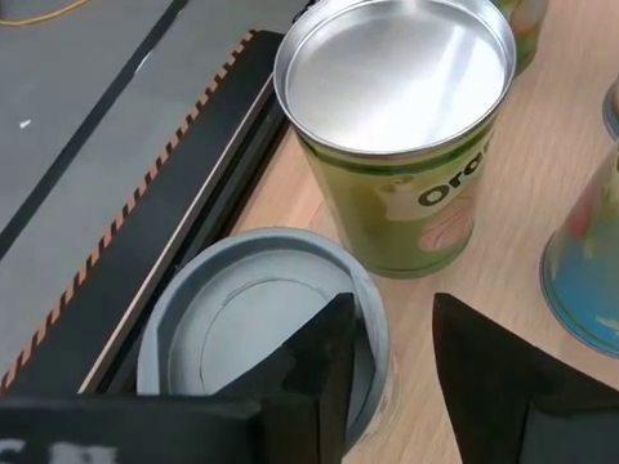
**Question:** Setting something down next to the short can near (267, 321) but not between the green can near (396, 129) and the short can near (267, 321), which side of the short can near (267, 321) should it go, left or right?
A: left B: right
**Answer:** A: left

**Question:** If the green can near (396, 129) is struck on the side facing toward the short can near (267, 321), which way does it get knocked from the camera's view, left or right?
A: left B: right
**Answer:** B: right

